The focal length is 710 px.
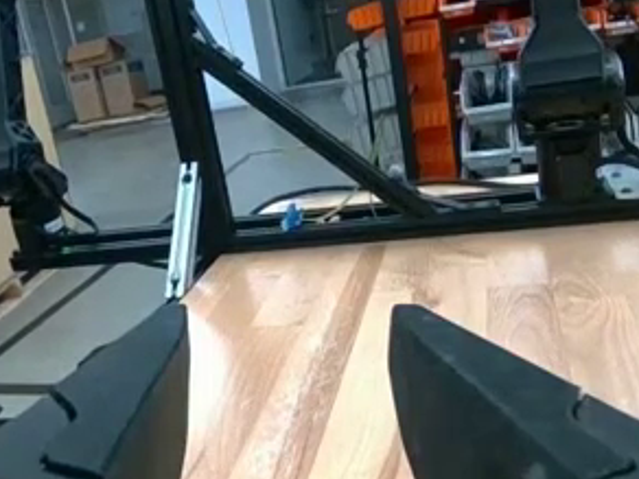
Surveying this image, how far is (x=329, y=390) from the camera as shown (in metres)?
0.477

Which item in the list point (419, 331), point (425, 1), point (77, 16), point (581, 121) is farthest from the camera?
point (77, 16)

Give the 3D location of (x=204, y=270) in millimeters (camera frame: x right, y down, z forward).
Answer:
(-124, 33, 739)

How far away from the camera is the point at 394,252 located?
0.692 meters

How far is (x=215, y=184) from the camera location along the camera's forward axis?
751 millimetres

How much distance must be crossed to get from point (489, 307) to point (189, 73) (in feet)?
1.228

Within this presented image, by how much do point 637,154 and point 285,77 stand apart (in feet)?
13.593

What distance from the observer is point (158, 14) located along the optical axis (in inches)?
26.98

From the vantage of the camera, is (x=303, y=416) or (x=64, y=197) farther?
(x=64, y=197)

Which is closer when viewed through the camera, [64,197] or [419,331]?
[419,331]

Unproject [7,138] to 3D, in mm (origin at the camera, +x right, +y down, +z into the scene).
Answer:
(-358, -115, 760)

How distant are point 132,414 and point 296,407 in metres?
0.404

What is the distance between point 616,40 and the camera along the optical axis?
2.117 metres

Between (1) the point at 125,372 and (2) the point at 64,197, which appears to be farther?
(2) the point at 64,197

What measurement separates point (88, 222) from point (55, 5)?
3944 mm

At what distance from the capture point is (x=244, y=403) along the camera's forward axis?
478 millimetres

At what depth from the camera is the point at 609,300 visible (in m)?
0.537

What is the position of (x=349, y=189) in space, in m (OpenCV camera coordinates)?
(0.031, -0.061, 0.859)

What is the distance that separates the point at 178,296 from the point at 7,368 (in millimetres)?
2146

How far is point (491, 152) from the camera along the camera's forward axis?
2416mm

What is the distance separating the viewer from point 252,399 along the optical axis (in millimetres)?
479

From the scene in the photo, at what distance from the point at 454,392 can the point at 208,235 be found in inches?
27.30

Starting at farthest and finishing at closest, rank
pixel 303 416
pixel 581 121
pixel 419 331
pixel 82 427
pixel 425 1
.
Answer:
pixel 425 1
pixel 581 121
pixel 303 416
pixel 419 331
pixel 82 427
